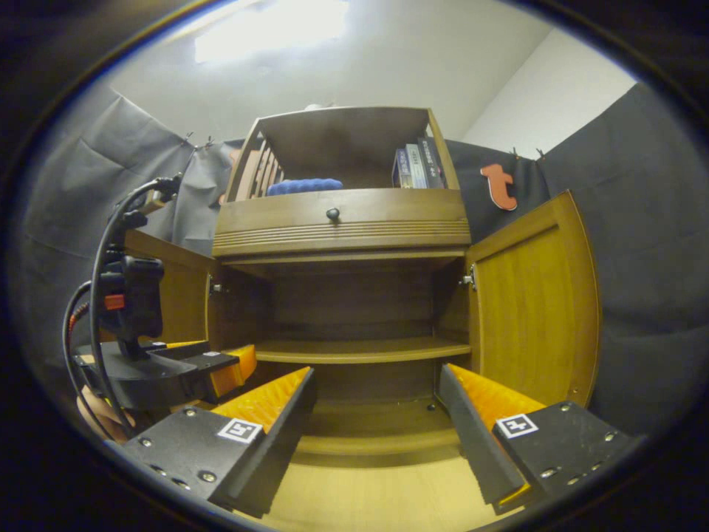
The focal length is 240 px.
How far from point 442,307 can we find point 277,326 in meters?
0.567

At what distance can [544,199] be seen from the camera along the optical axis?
0.955 m

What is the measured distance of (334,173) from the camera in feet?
3.184

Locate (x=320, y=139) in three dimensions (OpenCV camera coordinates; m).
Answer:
(-0.140, -0.554, 0.793)

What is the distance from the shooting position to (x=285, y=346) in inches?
23.74

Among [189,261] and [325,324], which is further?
[325,324]

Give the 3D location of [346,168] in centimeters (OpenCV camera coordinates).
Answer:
(-4.4, -48.8, 96.5)

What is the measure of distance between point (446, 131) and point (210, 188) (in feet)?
8.781

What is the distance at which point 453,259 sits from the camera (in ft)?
1.687

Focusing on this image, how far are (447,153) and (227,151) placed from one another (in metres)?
1.013

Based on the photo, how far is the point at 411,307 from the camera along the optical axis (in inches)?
32.14

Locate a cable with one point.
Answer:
(97, 272)

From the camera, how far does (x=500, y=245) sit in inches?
13.30

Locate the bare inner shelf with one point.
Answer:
[360, 349]

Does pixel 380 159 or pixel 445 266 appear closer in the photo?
pixel 445 266

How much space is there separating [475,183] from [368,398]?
1.172 meters

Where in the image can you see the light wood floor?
(374, 494)

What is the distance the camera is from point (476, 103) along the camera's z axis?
1.781m

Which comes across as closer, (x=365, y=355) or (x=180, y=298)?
(x=180, y=298)

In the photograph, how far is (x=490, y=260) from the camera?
0.379 metres
